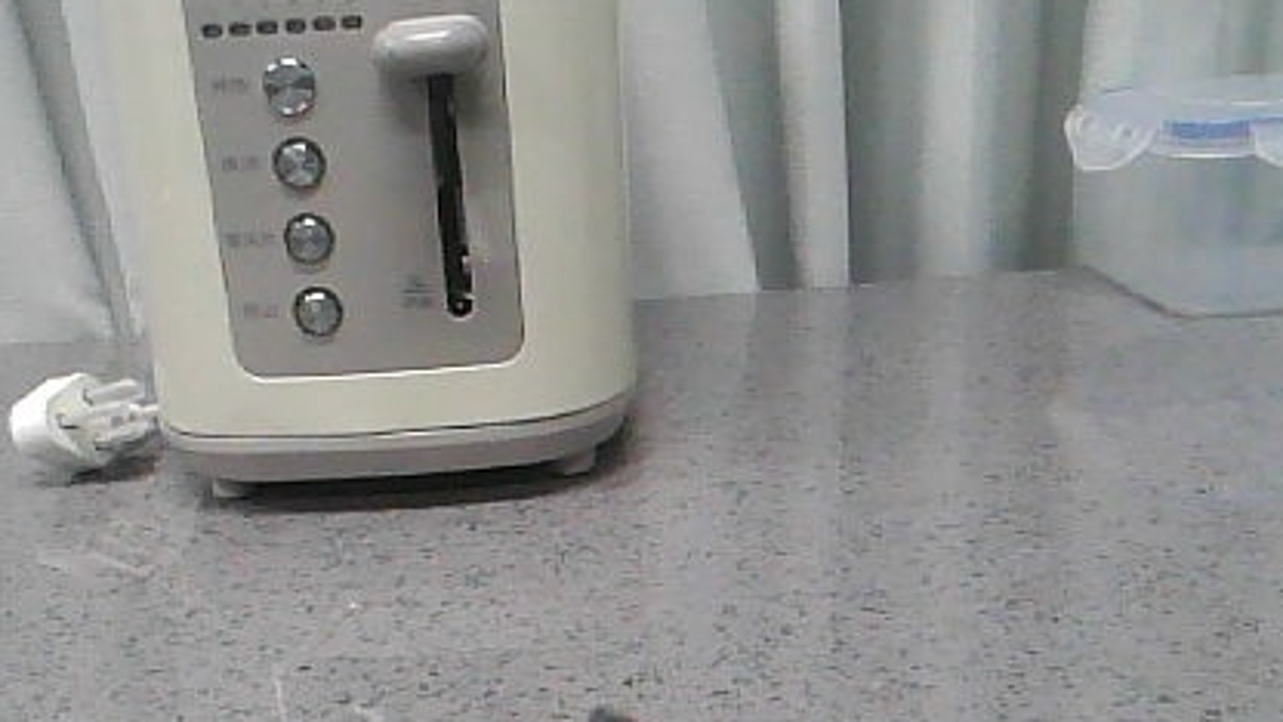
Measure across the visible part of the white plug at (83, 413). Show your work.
Physical size ≈ 3.1 cm
Edge pixels: (83, 374), (83, 467)
Size in the image = 467 − 374 = 93 px
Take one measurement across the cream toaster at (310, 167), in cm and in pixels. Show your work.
Physical size ≈ 13.9 cm
Edge pixels: (126, 178), (622, 151)
Size in the image = √((622 − 126)² + (178 − 151)²) = 497 px
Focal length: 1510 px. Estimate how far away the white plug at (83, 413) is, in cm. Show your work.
Distance = focal length × physical size ÷ size in the image = 1510 × 3.1 ÷ 93 = 50.3 cm
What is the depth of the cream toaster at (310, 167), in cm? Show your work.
Distance = focal length × physical size ÷ size in the image = 1510 × 13.9 ÷ 497 = 42.2 cm
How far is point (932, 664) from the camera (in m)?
0.34
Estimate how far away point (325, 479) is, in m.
0.48
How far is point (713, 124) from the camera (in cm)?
66.4
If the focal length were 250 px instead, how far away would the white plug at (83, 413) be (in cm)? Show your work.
Distance = focal length × physical size ÷ size in the image = 250 × 3.1 ÷ 93 = 8.3 cm
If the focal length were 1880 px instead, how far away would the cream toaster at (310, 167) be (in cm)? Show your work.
Distance = focal length × physical size ÷ size in the image = 1880 × 13.9 ÷ 497 = 52.6 cm
